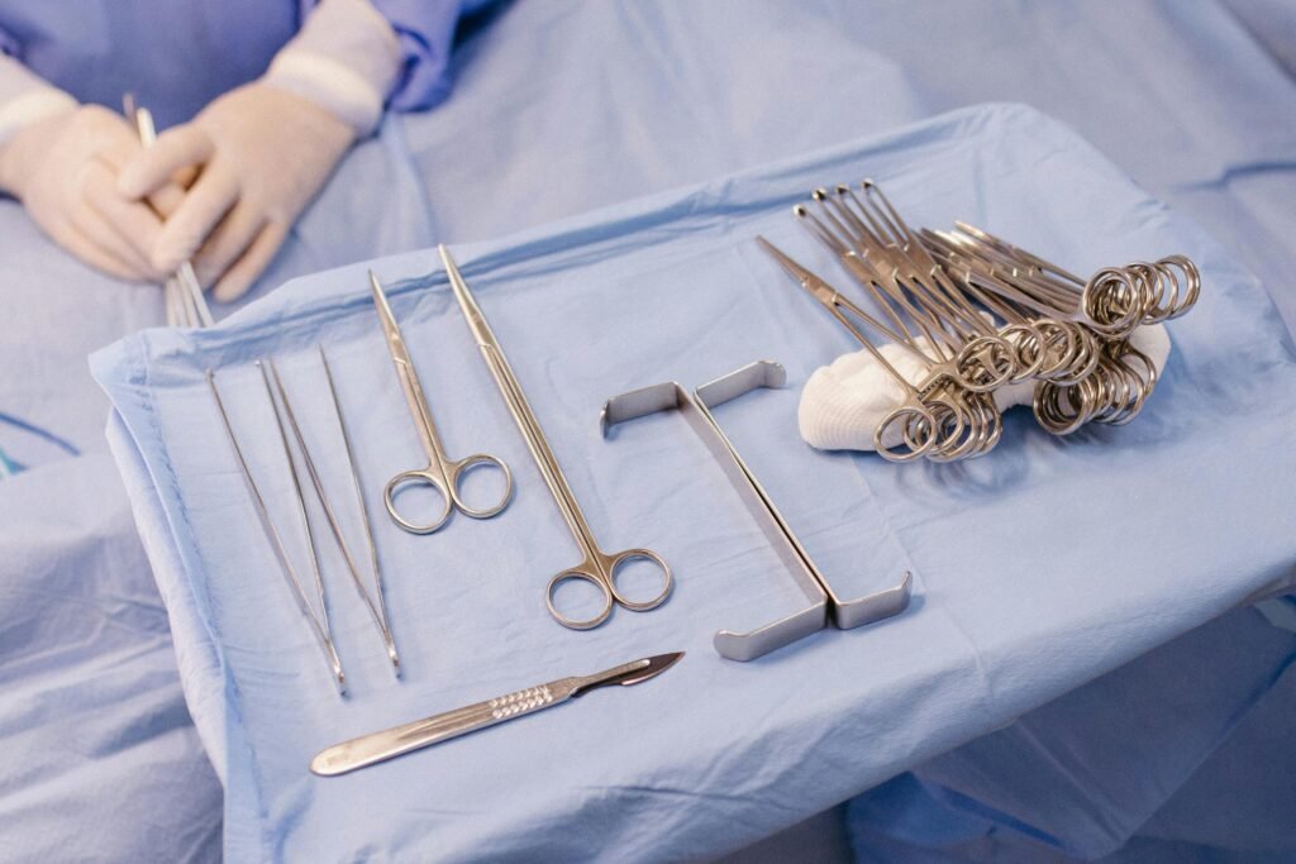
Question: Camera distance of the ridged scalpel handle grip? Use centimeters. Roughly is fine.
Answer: Estimated at 65 centimeters.

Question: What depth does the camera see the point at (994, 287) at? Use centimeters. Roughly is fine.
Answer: About 78 centimeters.

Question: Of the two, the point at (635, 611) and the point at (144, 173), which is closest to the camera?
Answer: Closer: the point at (635, 611)

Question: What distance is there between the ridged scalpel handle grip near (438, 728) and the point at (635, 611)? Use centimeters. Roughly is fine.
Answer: Somewhere around 10 centimeters.

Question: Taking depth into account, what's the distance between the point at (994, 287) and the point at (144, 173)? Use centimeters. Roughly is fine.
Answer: Around 52 centimeters, point to point.

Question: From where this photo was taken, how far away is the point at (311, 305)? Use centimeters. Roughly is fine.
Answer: The depth is 80 centimeters.

